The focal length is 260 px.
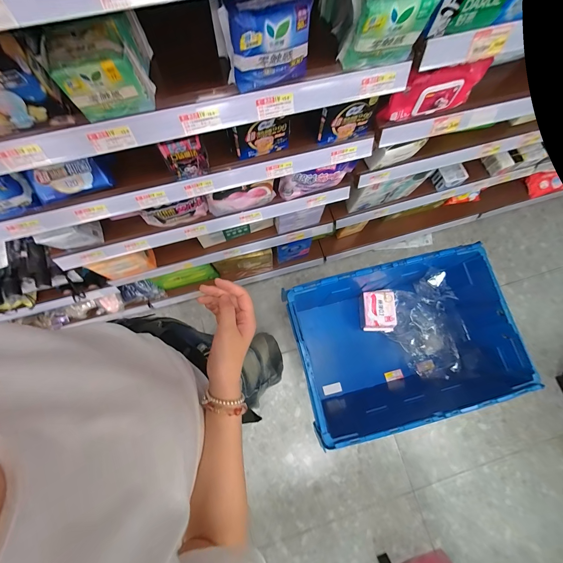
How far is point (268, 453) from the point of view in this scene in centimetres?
128.7

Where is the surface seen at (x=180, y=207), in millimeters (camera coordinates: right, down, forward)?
(-261, -192, 680)

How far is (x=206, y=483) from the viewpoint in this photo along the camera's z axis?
0.316 metres

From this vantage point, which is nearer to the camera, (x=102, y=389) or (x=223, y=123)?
(x=102, y=389)

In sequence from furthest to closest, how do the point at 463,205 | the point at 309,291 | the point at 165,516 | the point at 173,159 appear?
the point at 463,205, the point at 309,291, the point at 173,159, the point at 165,516

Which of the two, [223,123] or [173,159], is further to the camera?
[173,159]

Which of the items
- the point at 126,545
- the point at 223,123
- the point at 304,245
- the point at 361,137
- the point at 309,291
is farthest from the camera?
the point at 304,245

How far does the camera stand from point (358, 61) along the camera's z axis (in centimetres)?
42.8

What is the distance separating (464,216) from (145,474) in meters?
1.672

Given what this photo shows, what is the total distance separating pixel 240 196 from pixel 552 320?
177.4cm

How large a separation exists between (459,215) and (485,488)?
1319 millimetres

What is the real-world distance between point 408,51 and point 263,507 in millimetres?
1688

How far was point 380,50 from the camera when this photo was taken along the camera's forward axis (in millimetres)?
416

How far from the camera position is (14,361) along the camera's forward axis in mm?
204

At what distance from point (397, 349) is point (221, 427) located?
31.85 inches

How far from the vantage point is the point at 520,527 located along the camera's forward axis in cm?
118.7

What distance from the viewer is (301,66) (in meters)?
0.415

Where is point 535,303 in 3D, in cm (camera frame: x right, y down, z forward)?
(138.6, 11.7, 143.5)

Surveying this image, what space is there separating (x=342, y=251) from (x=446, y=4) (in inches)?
40.26

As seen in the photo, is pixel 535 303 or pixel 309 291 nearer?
pixel 309 291

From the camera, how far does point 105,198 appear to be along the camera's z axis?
567 mm

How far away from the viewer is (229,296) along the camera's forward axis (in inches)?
14.76

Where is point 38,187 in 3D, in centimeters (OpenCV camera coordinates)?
(-47.6, -18.4, 51.6)
